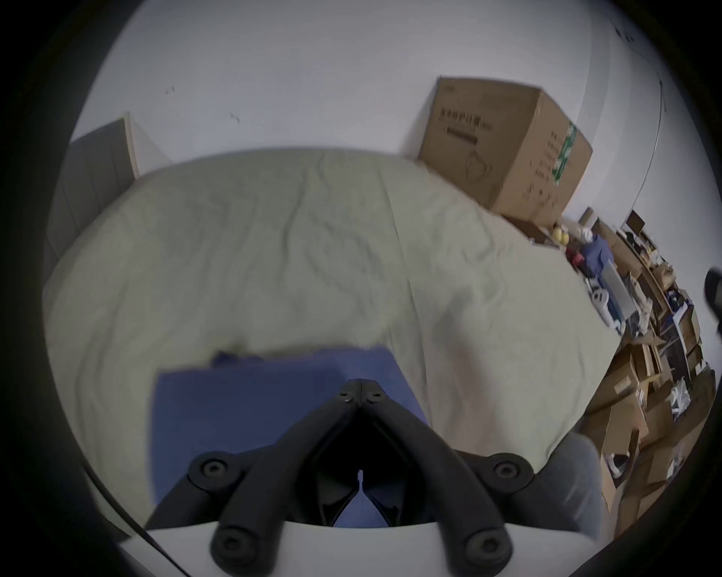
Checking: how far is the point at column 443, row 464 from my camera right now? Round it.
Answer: Approximately 5 centimetres
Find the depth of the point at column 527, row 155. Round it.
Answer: Approximately 45 centimetres
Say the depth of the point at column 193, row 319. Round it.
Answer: Approximately 20 centimetres
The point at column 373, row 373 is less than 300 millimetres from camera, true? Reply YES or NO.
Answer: YES
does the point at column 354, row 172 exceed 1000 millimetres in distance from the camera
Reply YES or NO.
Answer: NO
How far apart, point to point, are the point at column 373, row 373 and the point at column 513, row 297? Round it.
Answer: Approximately 30 centimetres
